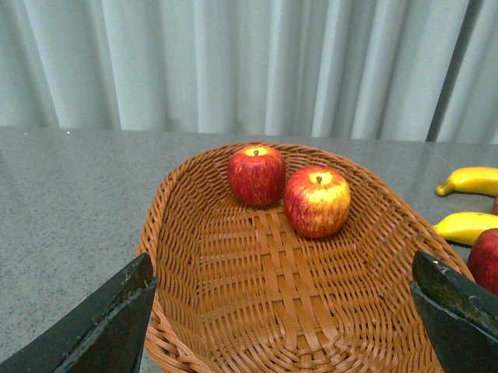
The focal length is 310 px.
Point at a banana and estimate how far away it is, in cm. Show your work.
Pixel: (479, 180)
Edge pixels: (466, 167), (466, 192)
Span in the image = 192 - 167 = 25 px
Physical span: about 3.8 cm
Distance = focal length * physical span / span in the image = 310 * 3.8 / 25 = 47.1 cm
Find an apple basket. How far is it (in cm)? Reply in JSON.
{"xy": [254, 297], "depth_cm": 26.2}
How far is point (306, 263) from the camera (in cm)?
30.0
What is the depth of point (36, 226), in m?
0.36
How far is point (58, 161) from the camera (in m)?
0.52
